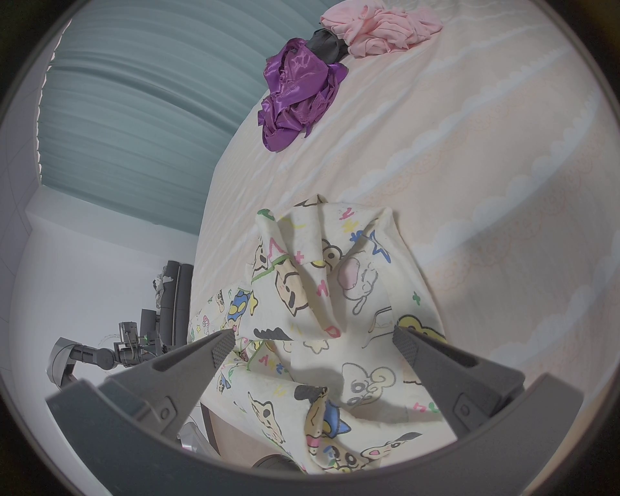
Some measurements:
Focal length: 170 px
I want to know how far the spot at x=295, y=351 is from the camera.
Roughly 14.4 cm

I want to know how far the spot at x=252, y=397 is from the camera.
Roughly 10.2 cm

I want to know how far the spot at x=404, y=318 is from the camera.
Roughly 9.0 cm

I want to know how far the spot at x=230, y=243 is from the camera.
Roughly 34.7 cm

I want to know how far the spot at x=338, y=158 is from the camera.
Roughly 17.2 cm

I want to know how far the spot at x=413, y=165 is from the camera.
Roughly 10.8 cm

